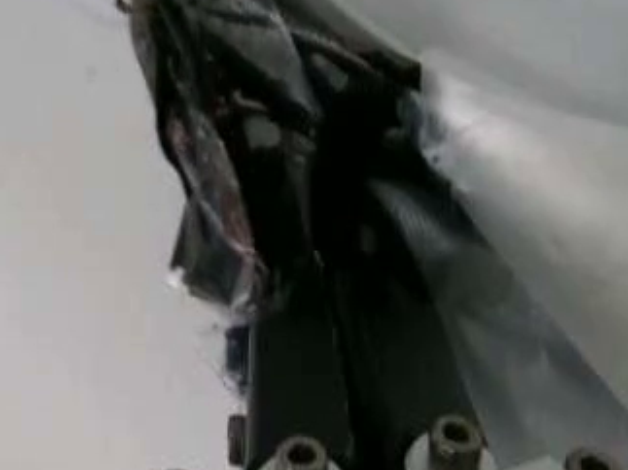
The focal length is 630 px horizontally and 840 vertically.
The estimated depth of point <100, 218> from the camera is 0.18 meters.
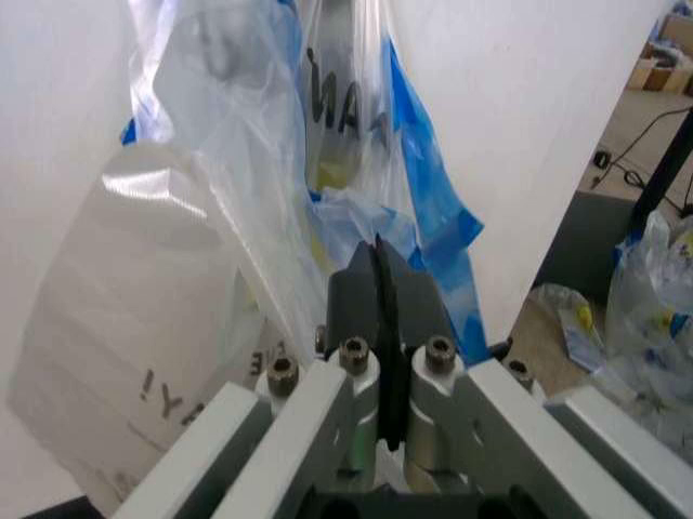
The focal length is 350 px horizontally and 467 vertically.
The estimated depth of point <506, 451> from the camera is 0.07 meters.
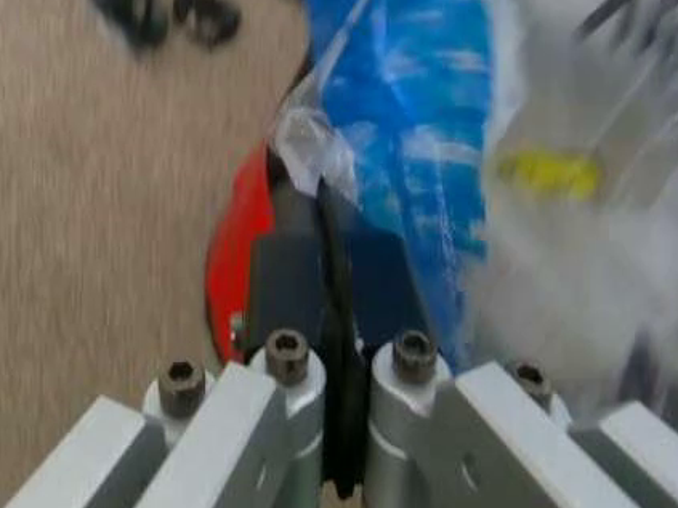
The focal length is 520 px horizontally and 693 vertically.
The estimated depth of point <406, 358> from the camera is 0.09 meters.
